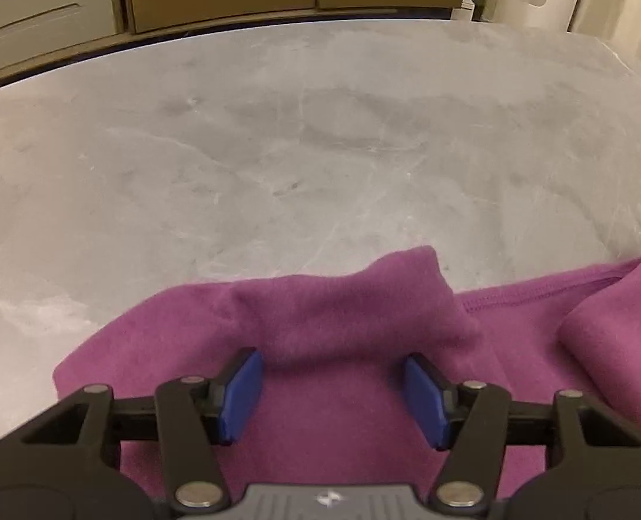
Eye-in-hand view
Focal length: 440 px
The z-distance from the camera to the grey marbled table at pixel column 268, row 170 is 26.9 centimetres.
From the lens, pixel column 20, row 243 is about 22.0 centimetres away.
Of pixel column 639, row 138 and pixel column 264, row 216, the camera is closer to pixel column 264, row 216.
